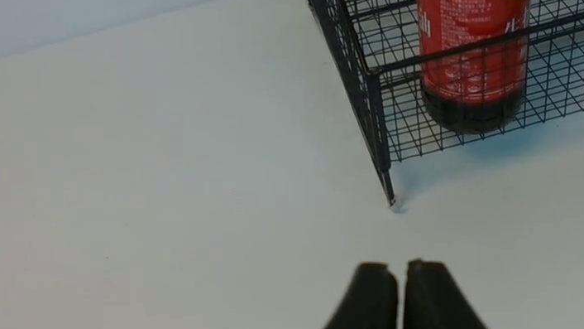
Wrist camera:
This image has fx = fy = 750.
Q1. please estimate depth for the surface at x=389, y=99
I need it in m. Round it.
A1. 0.53 m

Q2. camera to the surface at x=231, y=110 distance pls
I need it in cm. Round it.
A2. 56 cm

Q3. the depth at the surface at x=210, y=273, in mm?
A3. 459 mm

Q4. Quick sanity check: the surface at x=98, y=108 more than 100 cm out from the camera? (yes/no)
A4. no

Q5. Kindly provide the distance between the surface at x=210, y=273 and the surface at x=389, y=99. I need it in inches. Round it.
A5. 7 in

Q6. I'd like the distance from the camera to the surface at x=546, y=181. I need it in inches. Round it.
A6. 18 in

